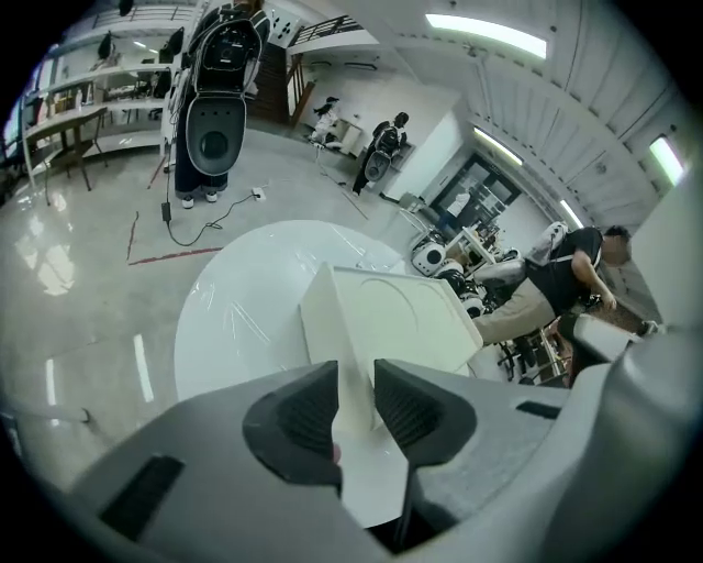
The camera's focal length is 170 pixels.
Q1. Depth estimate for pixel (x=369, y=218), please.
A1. 233 cm

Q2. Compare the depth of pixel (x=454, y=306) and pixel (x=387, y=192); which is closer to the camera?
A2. pixel (x=454, y=306)

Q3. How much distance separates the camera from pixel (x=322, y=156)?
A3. 275 cm

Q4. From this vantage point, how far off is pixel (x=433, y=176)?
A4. 363 cm

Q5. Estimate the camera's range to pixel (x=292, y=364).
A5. 14 cm

